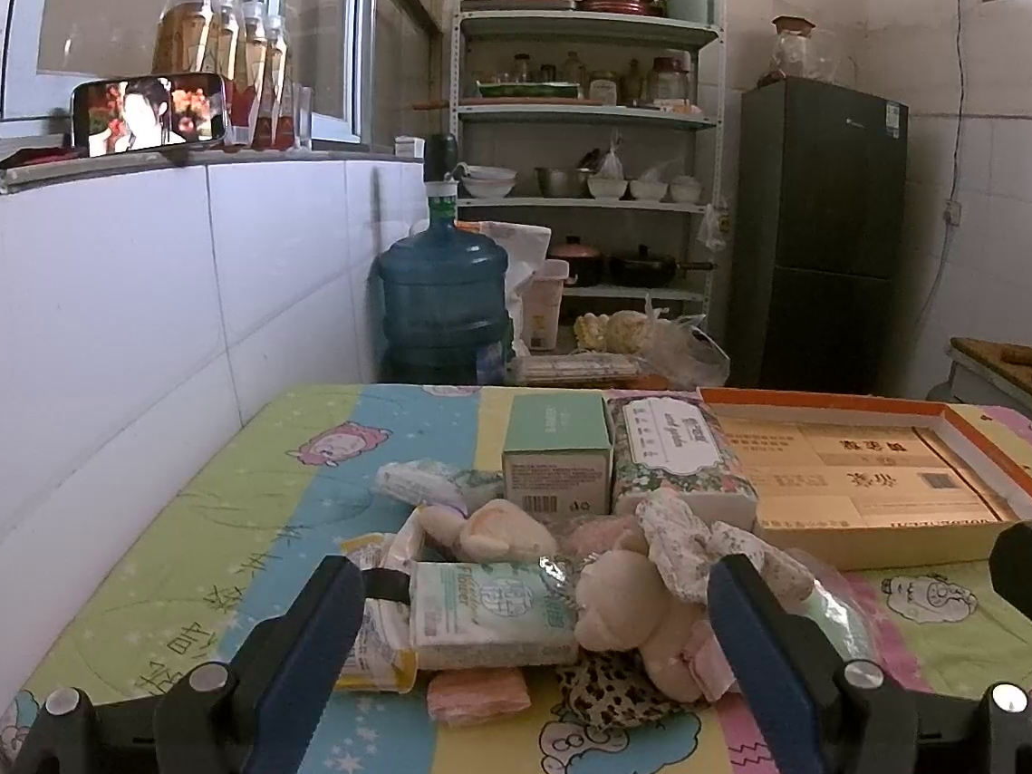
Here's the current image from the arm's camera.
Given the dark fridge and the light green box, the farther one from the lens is the dark fridge.
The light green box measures 6.4 centimeters across.
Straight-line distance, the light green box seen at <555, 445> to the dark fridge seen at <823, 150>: 190.7 centimeters.
